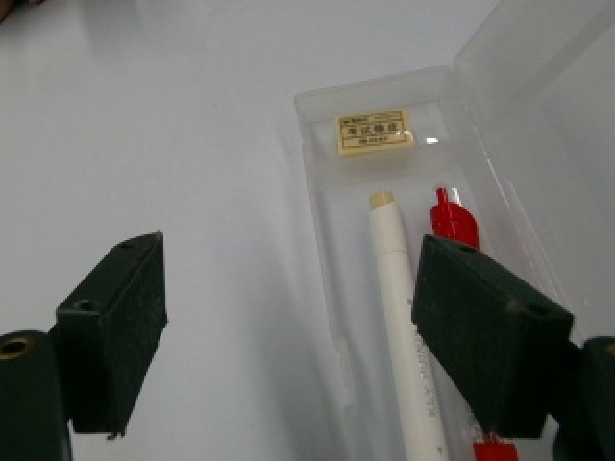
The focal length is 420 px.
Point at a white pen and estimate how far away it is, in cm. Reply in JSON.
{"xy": [423, 436], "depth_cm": 13.0}
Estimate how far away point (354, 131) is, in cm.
18.7
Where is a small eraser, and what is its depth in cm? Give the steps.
Location: (375, 131)
Edges: (337, 137), (411, 127)
Apparent span = √((411 - 337)² + (137 - 127)²) = 75 px
True span ≈ 3.2 cm
Distance = focal length · true span / apparent span = 420 · 3.2 / 75 = 17.9 cm
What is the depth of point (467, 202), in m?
0.176
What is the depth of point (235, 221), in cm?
19.5
